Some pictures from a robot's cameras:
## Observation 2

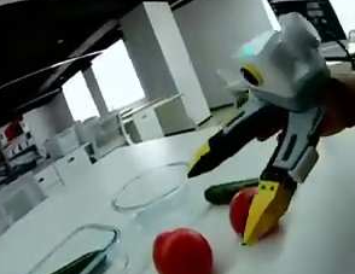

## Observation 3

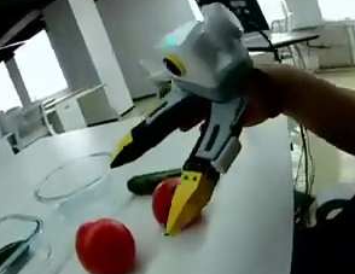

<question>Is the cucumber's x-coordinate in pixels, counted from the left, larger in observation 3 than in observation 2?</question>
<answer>no</answer>
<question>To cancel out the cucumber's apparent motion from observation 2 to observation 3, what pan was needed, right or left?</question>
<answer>left</answer>
